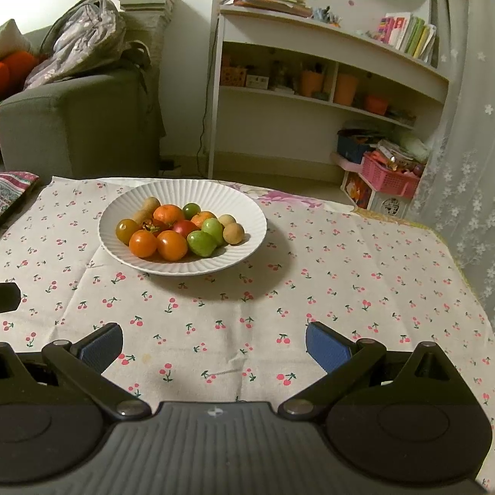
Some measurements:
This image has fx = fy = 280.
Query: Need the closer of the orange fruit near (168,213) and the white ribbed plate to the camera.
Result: The orange fruit
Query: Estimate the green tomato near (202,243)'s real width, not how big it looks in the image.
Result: About 32 millimetres
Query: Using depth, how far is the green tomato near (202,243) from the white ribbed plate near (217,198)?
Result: About 122 millimetres
